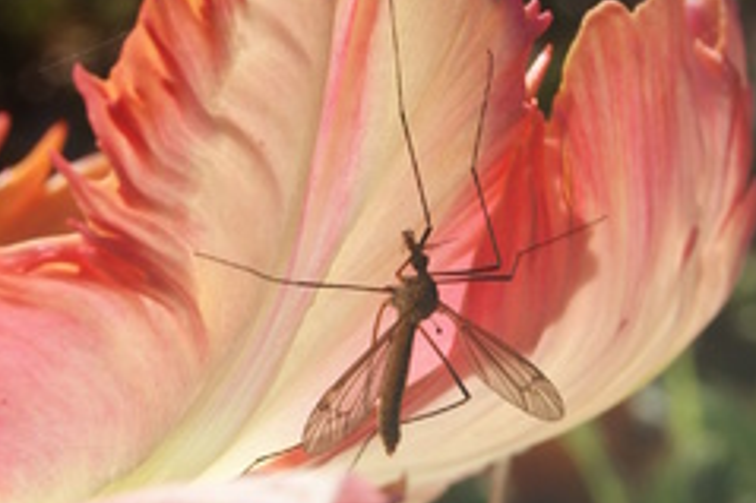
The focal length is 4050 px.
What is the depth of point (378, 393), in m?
0.291
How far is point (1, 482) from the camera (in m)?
0.295
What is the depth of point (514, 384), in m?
0.287
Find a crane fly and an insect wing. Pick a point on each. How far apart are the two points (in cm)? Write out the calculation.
Crane fly: at (415, 314), depth ≈ 29.0 cm
Insect wing: at (349, 400), depth ≈ 29.2 cm
Difference in the image plane ≈ 0.8 cm
Depth difference = 29.2 - 29.0 = 0.2 cm
Straight-line distance = √(difference in the image plane² + depth difference²) = √(0.8² + 0.2²) = 0.8 cm
